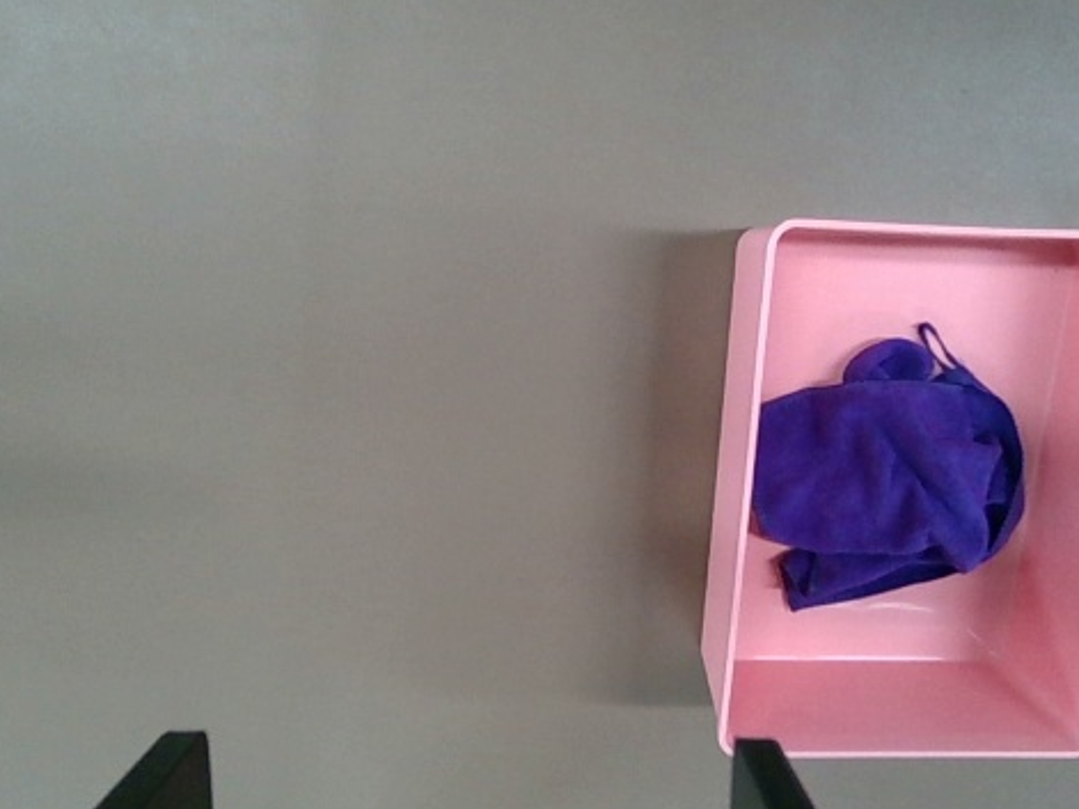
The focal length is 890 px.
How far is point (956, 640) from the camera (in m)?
0.641
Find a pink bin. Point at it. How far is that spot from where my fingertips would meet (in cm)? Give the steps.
Where the fingertips would meet: at (481, 757), depth ≈ 16.4 cm
Pink bin: at (995, 661), depth ≈ 64.1 cm
Ahead = object depth − fingertip depth = 64.1 − 16.4 = 47.7 cm
Right of the fingertips ≈ 34.3 cm
Down from the fingertips ≈ 10.5 cm
Distance = √(ahead² + right² + down²) = √(47.7² + 34.3² + 10.5²) = 59.7 cm
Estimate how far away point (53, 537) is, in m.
0.594
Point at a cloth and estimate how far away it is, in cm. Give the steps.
Location: (887, 470)
Edge pixels: (843, 372), (930, 579)
Size in the image = √((930 − 843)² + (579 − 372)²) = 225 px
True size ≈ 15.5 cm
Distance from the camera = focal length × true size / size in the image = 890 × 15.5 / 225 = 61.3 cm
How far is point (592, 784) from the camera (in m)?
0.664
